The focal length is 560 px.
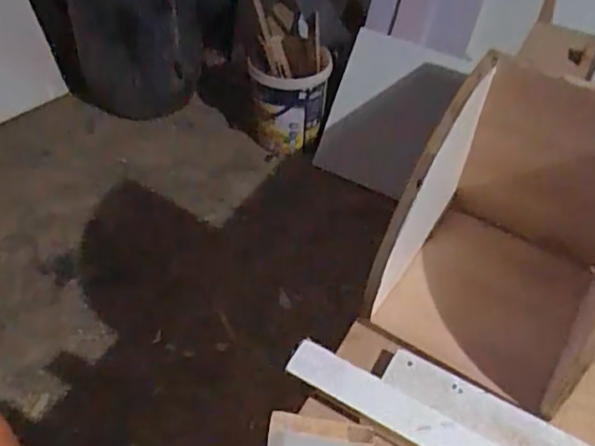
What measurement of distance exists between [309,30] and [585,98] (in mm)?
1467

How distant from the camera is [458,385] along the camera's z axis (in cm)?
75.3

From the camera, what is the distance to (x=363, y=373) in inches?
29.50

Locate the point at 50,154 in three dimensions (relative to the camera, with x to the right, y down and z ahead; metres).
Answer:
(-0.882, -0.245, 2.038)

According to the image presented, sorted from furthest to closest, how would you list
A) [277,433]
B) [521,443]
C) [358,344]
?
[358,344] → [521,443] → [277,433]

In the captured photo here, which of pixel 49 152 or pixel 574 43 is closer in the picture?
pixel 574 43

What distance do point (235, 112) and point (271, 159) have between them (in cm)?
22.8

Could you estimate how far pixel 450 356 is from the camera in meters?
0.787

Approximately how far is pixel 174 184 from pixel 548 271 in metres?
1.499

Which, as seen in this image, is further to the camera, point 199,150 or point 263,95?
point 199,150

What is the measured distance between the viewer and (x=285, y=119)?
1953 millimetres

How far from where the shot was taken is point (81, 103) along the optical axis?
82.13 inches

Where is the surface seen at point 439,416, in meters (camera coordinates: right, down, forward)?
(0.178, 0.242, 0.705)

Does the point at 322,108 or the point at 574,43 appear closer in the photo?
the point at 574,43

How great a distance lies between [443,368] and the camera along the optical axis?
2.532 ft

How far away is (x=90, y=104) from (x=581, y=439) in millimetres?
1913

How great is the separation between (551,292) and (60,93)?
1938 millimetres

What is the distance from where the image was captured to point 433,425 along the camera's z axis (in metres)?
0.700

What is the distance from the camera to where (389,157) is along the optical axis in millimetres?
2047

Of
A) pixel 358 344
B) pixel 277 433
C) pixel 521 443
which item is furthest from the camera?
pixel 358 344

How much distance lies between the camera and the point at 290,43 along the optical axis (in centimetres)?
193.0

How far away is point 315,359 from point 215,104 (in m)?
1.395

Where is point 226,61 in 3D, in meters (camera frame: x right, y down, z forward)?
(-0.239, -0.543, 1.886)
